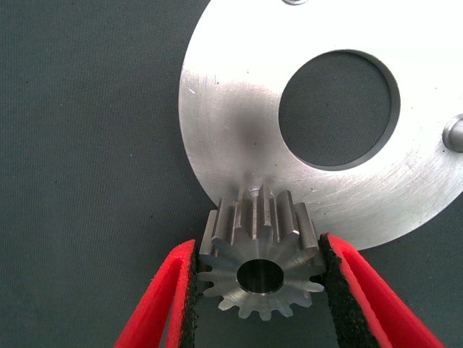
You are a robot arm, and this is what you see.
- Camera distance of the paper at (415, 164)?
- The camera can't see the paper from here.
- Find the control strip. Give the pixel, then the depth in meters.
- The camera can't see the control strip from here.
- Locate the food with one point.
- I can't see the food here.
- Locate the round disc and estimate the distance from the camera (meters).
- (239, 95), 0.117 meters
